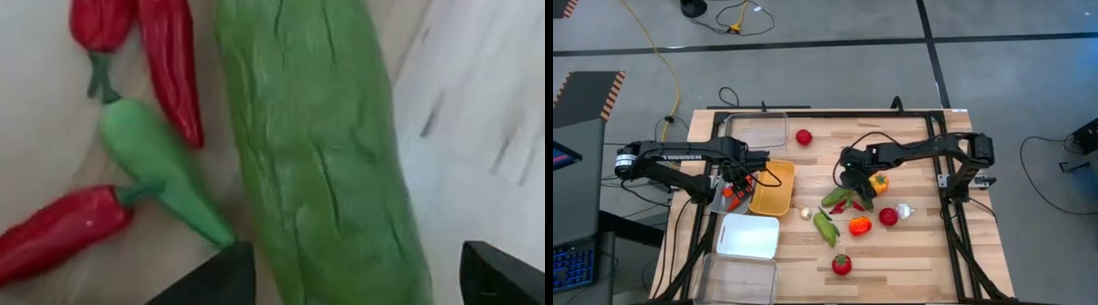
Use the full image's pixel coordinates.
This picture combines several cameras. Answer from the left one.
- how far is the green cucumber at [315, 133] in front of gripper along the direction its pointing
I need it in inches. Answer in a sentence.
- Looking down the gripper's axis, the fingertips are behind the green cucumber at [315, 133] by 0.8 in.
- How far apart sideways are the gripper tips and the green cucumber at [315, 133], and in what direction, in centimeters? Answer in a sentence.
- To line the gripper up with the green cucumber at [315, 133], it needs to move 1.1 cm to the left.
